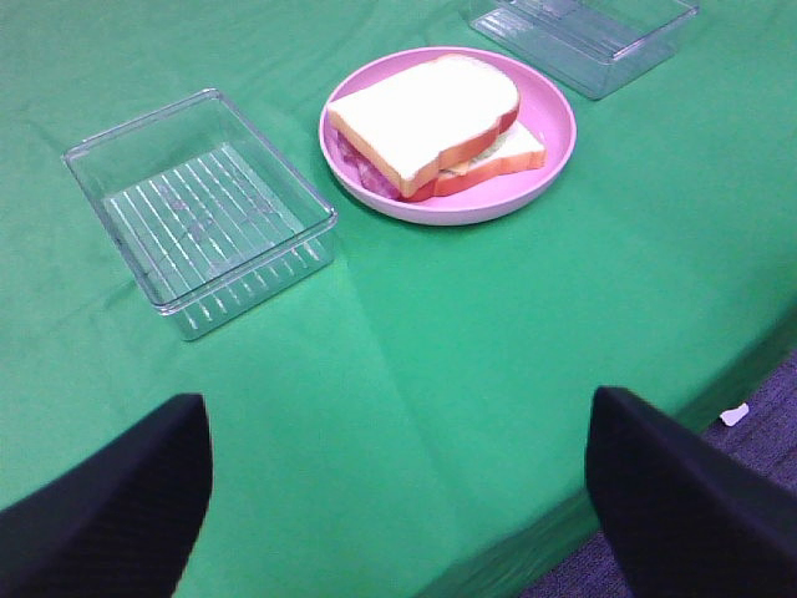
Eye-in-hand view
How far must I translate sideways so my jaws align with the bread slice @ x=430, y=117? right: 3.4 cm
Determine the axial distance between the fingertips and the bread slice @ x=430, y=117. 40.6 cm
